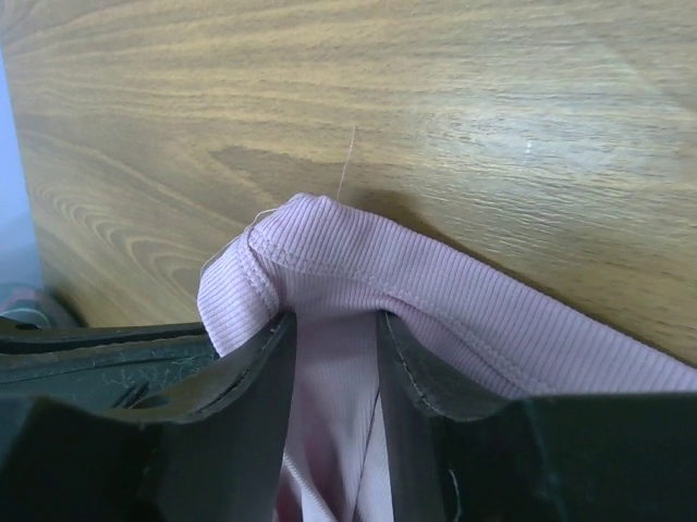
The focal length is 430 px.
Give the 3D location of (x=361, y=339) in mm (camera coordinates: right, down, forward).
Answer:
(3, 25, 145)

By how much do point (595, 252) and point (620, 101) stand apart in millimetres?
33

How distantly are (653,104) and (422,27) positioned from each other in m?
0.06

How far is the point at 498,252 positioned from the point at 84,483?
0.338ft

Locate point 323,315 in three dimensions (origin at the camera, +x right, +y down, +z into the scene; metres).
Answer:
(-0.009, 0.017, 0.139)

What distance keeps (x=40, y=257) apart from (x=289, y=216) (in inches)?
19.30

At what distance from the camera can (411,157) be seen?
12.8 cm

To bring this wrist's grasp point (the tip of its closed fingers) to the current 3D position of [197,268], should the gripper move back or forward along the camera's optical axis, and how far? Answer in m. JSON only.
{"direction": "forward", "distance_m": 0.085}

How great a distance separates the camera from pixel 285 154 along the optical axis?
16.5cm

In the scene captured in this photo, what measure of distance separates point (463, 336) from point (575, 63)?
0.237 feet

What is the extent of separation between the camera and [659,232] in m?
0.09

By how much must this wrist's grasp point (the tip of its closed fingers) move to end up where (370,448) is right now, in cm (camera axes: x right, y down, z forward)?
(1.2, 4.6, 0.2)

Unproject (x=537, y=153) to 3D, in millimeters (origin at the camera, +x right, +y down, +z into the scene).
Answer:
(45, -27, 103)

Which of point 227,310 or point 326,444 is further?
point 326,444

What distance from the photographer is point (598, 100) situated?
0.09 meters

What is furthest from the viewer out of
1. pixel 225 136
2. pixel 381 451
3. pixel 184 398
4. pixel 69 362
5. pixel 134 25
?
pixel 134 25

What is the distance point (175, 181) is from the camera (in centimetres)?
22.9

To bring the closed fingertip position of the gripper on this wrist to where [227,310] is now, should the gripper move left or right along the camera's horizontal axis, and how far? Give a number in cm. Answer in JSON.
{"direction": "left", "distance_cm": 3.1}

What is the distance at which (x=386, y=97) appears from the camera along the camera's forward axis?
12.9 cm

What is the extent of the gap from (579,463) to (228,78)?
0.19 m

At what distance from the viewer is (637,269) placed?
0.09 meters

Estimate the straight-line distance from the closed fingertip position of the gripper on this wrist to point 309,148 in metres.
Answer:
0.06

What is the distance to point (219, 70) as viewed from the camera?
182 mm

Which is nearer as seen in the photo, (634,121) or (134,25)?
(634,121)

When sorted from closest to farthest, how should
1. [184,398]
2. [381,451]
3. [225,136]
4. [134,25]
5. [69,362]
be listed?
[184,398], [69,362], [381,451], [225,136], [134,25]

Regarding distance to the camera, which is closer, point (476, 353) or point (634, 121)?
point (634, 121)

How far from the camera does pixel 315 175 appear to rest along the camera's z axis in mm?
156
